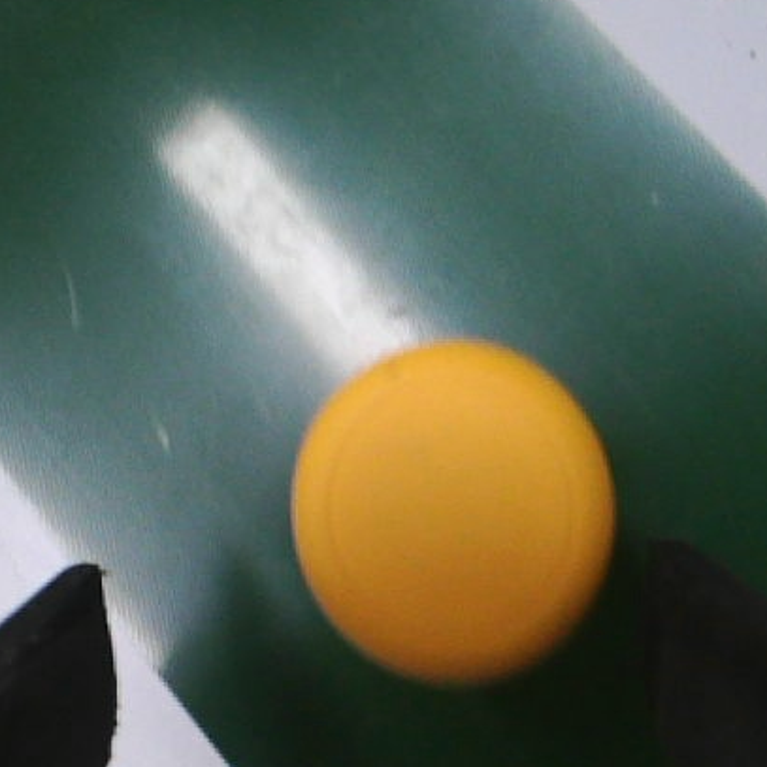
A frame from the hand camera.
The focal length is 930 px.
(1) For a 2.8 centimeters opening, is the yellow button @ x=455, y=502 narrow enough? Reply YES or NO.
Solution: NO
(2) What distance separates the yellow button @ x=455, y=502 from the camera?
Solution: 11.0 centimeters
